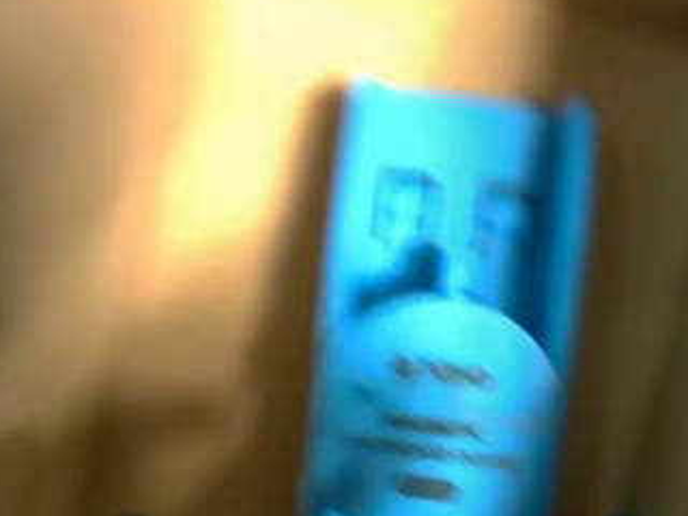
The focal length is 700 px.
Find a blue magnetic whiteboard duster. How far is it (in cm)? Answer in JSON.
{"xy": [463, 179], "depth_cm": 15.5}
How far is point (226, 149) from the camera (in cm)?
17.0
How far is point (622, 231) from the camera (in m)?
0.165
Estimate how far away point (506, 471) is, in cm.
14.1
